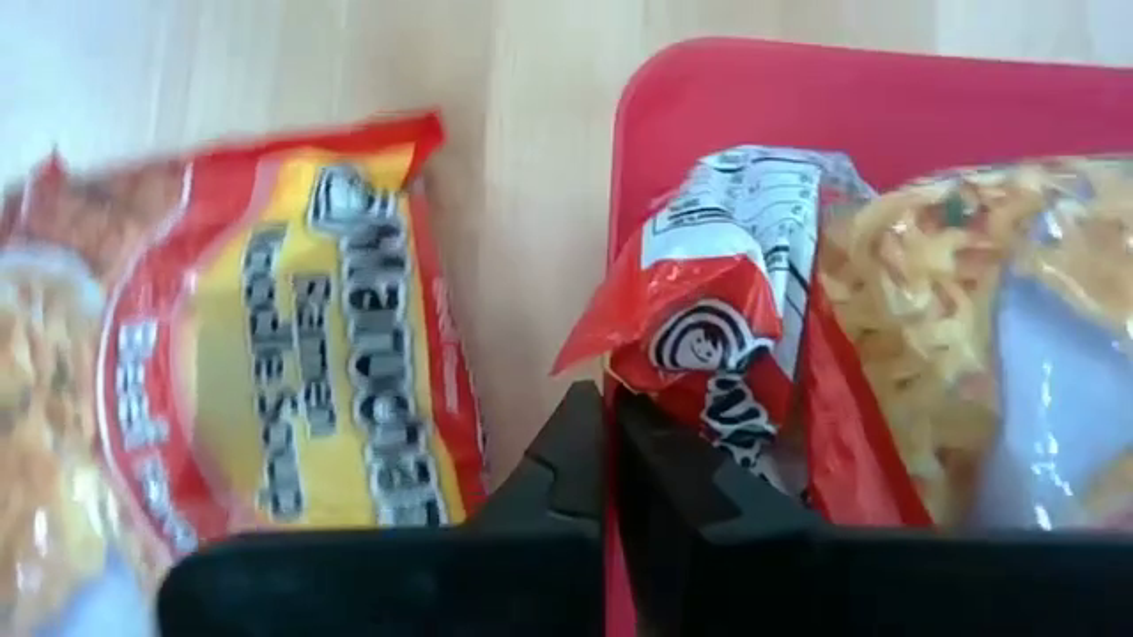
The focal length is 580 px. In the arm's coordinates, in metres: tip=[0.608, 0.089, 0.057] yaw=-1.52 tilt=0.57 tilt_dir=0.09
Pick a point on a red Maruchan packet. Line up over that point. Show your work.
Red Maruchan packet: pixel (694, 317)
Where the gripper would land: (608, 427)
Error right in the picture ≈ 0.010 m
Error up in the picture ≈ 0.015 m
Picture right, in the arm's axes = (cos(yaw), sin(yaw)) = (cos(-1.52), sin(-1.52)) = (0.051, -0.999)
Picture up, in the arm's axes = (-sin(yaw), cos(yaw)) = (0.999, 0.051)
Move = error right × picture right + error up × picture up = 0.010 × (0.051, -0.999) + 0.015 × (0.999, 0.051) = (0.015, -0.009) m
New position = tip + move = (0.608, 0.089) + (0.015, -0.009) = (0.623, 0.080) m
Distance to move = √(0.015² + (-0.009)²) = 0.017 m
Lined up to begin with (within 0.02 m)? 0.017 < 0.02, so yes
